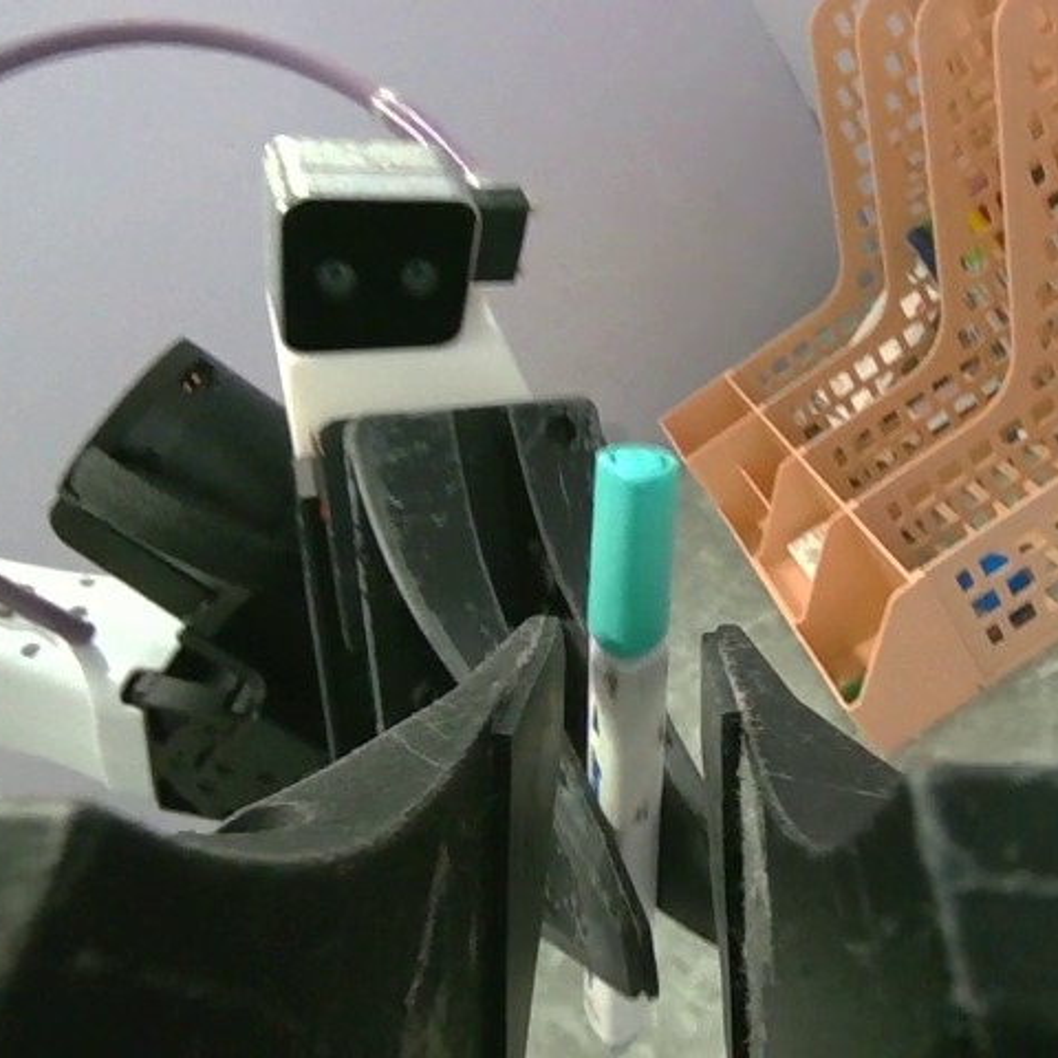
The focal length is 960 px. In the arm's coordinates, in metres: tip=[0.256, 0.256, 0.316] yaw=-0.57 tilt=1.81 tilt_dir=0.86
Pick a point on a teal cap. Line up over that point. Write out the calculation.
Teal cap: pixel (638, 468)
Spot straight below the gripper: (635, 644)
Offset right in the image ≈ 0.015 m
Offset up in the image ≈ 0.007 m
Image right, in the arm's axes = (cos(yaw), sin(yaw)) = (cos(-0.57), sin(-0.57)) = (0.842, -0.540)
Image up, in the arm's axes = (-sin(yaw), cos(yaw)) = (0.540, 0.842)
Move = offset right × image right + offset up × image up = 0.015 × (0.842, -0.540) + 0.007 × (0.540, 0.842) = (0.016, -0.002) m
Target = tip + move = (0.256, 0.256) + (0.016, -0.002) = (0.272, 0.254) m
Distance to move = √(0.016² + (-0.002)²) = 0.016 m
Lined up to begin with (within 0.02 m)? 0.016 < 0.02, so yes
